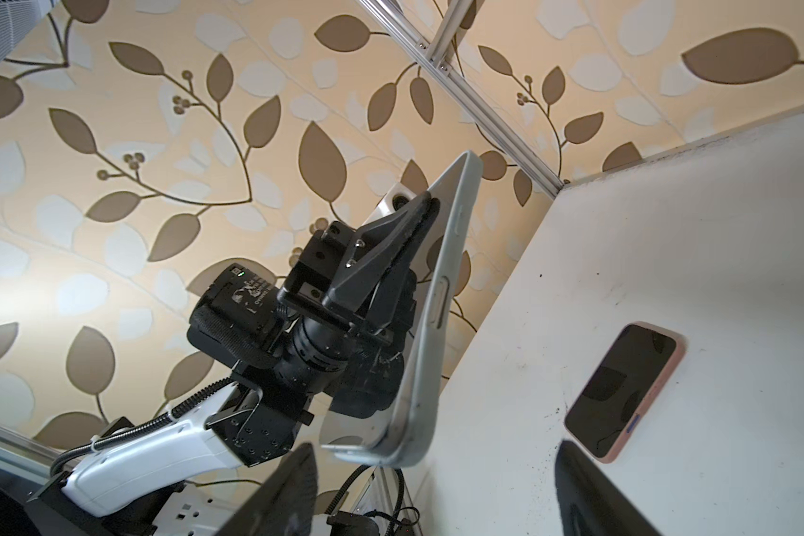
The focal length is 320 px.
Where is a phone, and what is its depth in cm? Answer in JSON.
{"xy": [641, 359], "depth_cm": 36.3}
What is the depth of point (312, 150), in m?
0.68
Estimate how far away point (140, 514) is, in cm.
34.1
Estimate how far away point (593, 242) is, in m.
0.57
